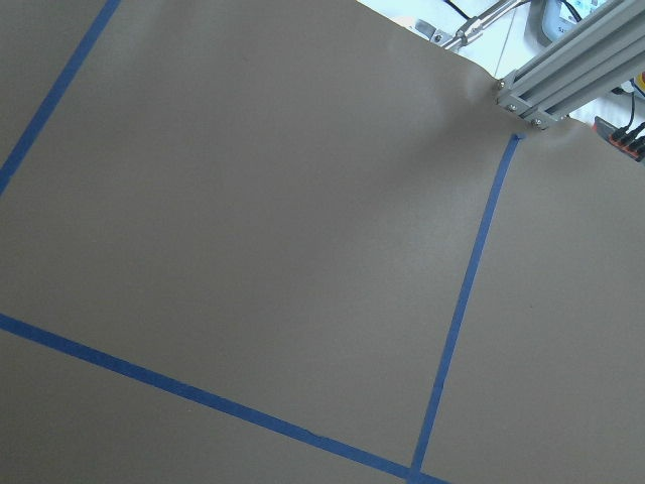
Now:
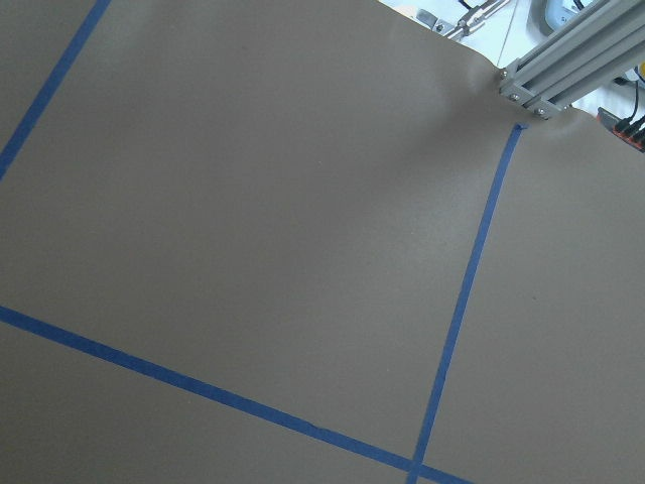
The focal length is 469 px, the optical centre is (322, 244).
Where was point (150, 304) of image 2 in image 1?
[151, 312]
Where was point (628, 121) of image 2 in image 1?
[624, 130]
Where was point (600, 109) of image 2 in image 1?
[596, 118]
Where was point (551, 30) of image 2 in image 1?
[549, 41]
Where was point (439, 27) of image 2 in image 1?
[438, 37]
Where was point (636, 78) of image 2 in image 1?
[632, 89]
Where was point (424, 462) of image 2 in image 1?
[422, 470]
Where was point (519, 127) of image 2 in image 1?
[516, 137]
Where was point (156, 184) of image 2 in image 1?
[157, 193]
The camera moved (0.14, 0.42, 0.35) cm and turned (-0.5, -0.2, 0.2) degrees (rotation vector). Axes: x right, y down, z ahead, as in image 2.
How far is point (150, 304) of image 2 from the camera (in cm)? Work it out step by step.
Same point in image 1: (151, 312)
Lens distortion: small
With the camera's turn undone = (151, 312) rotated by (0.5, 0.2, -0.2) degrees = (153, 308)
Shift in y = 308 - 304 = 4 px, too small to triangulate
Depth ≈ 36.7 cm
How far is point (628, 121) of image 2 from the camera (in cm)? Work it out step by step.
Same point in image 1: (624, 130)
Lens distortion: small
With the camera's turn undone = (624, 130) rotated by (0.5, 0.2, -0.2) degrees = (627, 124)
Shift in y = 124 - 121 = 3 px, too small to triangulate
Depth ≈ 61.6 cm
